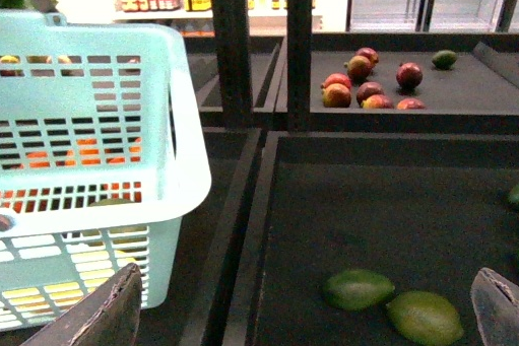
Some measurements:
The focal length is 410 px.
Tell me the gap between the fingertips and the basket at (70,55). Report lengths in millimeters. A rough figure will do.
About 432 mm.
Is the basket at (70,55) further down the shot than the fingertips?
No.
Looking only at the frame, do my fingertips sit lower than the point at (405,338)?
No.
